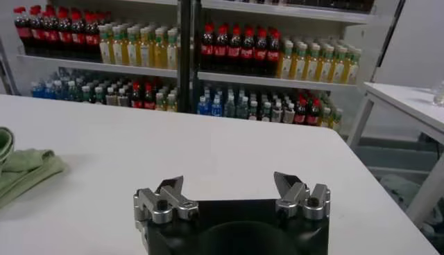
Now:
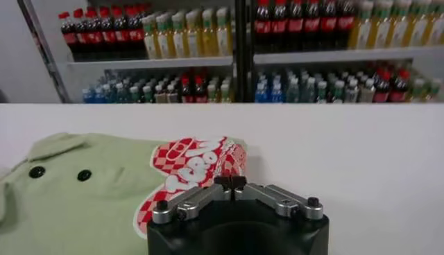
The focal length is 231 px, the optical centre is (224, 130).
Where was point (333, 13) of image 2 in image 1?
[263, 46]
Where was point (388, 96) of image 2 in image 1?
[305, 119]
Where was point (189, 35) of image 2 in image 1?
[142, 47]
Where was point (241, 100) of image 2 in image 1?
[182, 109]
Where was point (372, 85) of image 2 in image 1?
[292, 108]
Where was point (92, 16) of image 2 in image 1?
[49, 16]
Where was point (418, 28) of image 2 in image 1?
[325, 68]
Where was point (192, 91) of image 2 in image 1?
[141, 96]
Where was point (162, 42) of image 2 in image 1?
[117, 50]
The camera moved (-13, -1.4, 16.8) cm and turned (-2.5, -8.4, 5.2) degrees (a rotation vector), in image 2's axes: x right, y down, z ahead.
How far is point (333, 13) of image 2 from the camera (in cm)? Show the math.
Same point in image 1: (263, 46)
Lens distortion: small
With the camera's turn undone = (263, 46) rotated by (2.5, 8.4, -5.2) degrees = (291, 26)
Parallax in x = 291 - 333 = -42 px
Pixels from centre = 291 - 224 = 67 px
Depth = (focal length × move right - pixels from centre × move ahead) / parallax = (231 × (-13) - 67 × 16.8) / (-42) = (-3003 - 1125.6) / (-42) = -4128.6 / (-42) = 98.3 cm
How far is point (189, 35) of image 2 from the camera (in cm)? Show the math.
Same point in image 1: (142, 47)
Lens distortion: small
With the camera's turn undone = (142, 47) rotated by (2.5, 8.4, -5.2) degrees = (170, 45)
Parallax in x = 170 - 189 = -19 px
Pixels from centre = 170 - 224 = -54 px
Depth = (focal length × move right - pixels from centre × move ahead) / parallax = (231 × (-13) - (-54) × 16.8) / (-19) = (-3003 - (-907.2)) / (-19) = -2095.8 / (-19) = 110.3 cm
